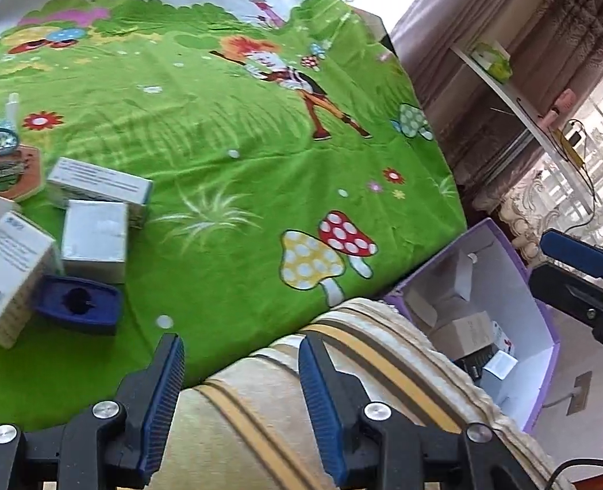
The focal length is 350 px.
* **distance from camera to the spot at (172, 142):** 30.4 centimetres.
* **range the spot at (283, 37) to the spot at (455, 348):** 56.6 centimetres.
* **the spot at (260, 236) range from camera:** 29.3 centimetres.
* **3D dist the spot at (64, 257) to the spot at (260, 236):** 15.9 centimetres.
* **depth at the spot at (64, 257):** 17.3 centimetres.
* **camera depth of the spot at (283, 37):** 55.6 centimetres.
